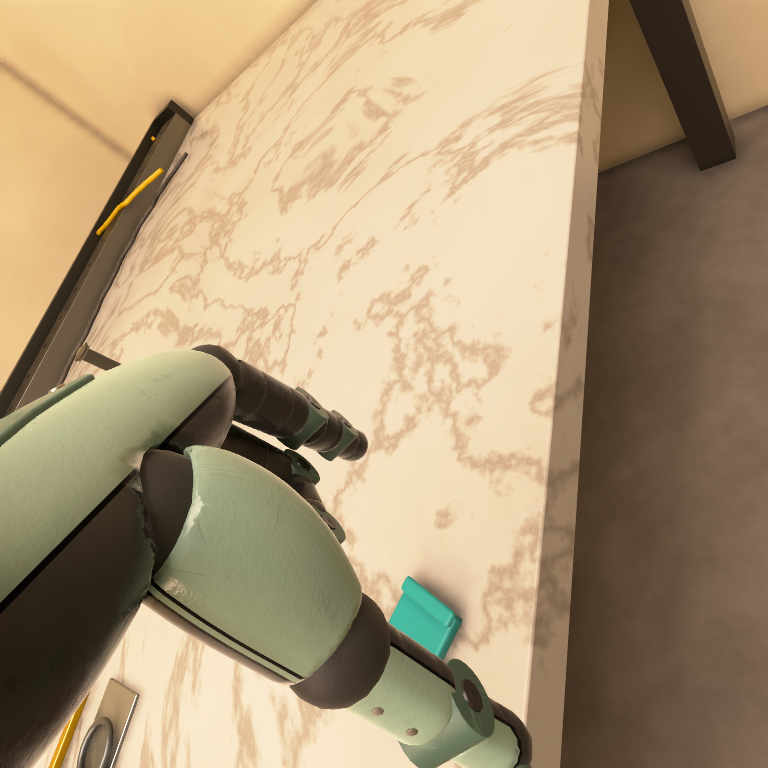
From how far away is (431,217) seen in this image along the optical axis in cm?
47.8

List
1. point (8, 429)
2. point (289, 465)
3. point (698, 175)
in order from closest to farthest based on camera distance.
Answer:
point (8, 429) < point (289, 465) < point (698, 175)

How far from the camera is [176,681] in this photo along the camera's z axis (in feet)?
1.39

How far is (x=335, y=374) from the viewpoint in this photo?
0.47m

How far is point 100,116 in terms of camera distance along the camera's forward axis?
1.60 meters

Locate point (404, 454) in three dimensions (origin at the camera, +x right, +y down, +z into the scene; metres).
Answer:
(0.014, 0.049, 0.368)

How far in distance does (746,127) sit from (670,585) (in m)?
1.00

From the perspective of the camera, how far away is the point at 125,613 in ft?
0.20

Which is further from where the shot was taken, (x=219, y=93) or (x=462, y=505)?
(x=219, y=93)

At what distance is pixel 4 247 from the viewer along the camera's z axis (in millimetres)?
1440

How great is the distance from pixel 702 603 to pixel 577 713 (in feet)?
0.90

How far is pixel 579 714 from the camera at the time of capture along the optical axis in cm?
88.3

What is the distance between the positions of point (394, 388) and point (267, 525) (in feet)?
1.09

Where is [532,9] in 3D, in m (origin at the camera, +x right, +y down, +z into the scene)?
(0.146, -0.369, 0.524)

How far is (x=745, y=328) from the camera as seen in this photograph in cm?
98.2

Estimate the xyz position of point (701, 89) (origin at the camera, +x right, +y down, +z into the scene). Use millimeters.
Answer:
(619, -574, 1036)

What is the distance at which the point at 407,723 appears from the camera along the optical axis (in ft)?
0.30

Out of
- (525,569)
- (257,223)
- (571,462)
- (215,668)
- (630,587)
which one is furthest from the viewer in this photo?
(630,587)

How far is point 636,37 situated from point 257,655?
1.37 m

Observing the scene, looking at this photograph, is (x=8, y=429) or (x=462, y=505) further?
(x=462, y=505)

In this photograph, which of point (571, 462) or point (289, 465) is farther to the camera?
point (571, 462)

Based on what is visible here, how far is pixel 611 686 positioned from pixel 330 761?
75.4 cm

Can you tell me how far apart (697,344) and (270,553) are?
1.14 m
